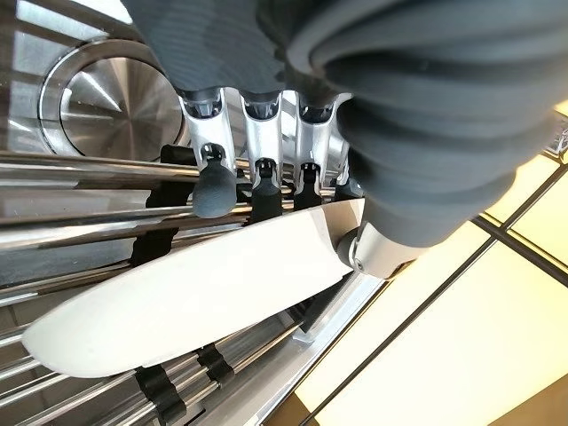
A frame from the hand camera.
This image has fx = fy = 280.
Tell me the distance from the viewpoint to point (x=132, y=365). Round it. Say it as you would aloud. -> four inches
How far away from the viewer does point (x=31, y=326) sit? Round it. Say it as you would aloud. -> three inches
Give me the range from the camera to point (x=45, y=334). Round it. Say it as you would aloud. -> three inches
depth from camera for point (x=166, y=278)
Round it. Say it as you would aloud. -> four inches
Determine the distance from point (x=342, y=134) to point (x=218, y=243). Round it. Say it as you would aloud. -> two inches
